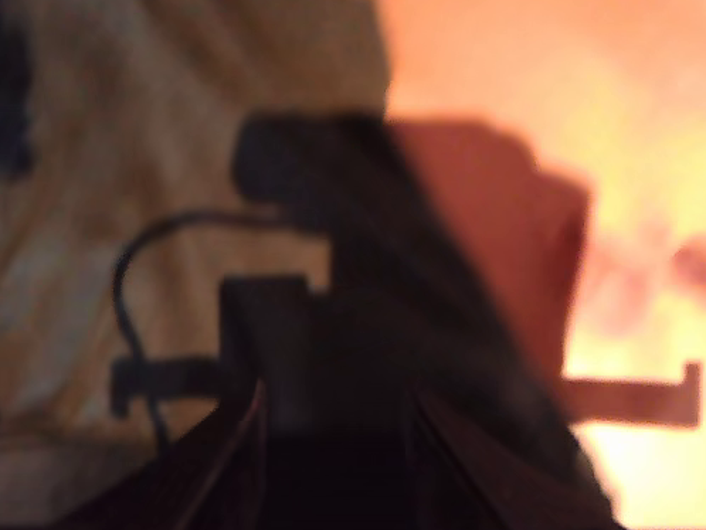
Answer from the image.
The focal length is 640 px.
camera range to the point at <366, 126>: 22.2 centimetres
estimated 3D distance, the point at <366, 126> to the point at <695, 299>: 11.6 centimetres
camera-to-point at <695, 299> distance: 20.2 centimetres
